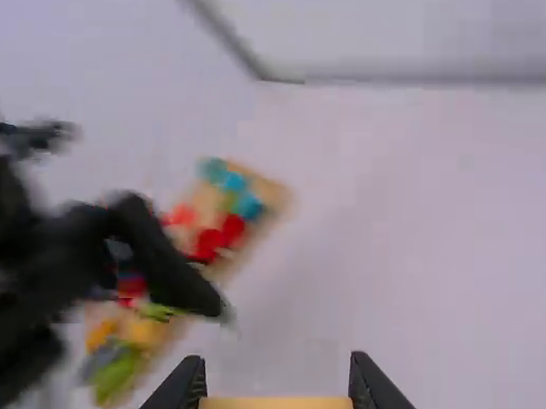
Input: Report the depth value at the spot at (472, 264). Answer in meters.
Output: 0.305
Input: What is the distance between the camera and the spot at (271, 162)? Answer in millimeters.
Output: 602
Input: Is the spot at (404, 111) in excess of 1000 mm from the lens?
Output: No.
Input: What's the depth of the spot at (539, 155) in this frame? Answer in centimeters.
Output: 32.5
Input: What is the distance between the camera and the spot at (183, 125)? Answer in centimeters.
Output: 85.9
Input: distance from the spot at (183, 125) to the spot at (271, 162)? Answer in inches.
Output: 13.0
